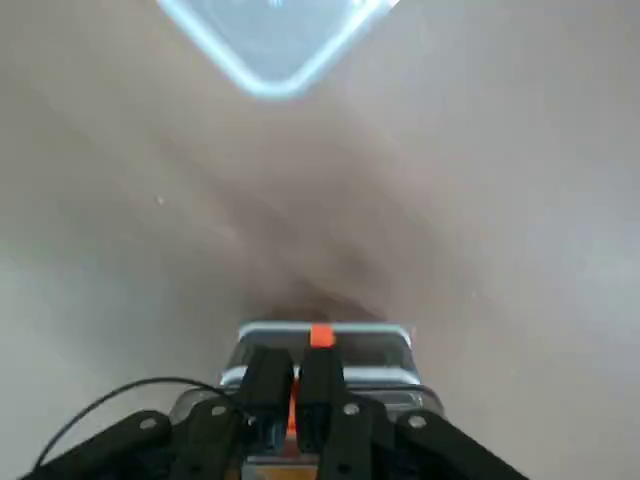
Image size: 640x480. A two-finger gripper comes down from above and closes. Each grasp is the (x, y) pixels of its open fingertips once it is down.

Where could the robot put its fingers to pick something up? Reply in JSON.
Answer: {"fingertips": [[81, 393], [104, 411]]}

